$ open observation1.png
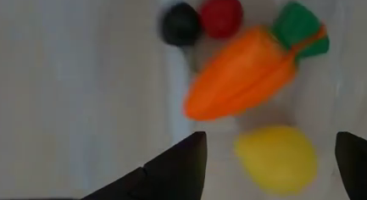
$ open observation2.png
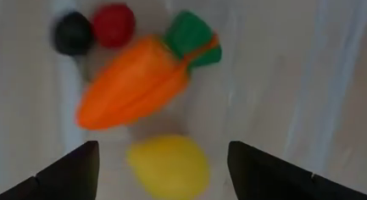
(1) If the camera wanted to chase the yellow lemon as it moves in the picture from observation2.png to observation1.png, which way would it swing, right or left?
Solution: Right.
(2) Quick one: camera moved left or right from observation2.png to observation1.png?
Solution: Left.
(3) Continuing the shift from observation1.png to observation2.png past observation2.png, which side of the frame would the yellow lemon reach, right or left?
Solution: Left.
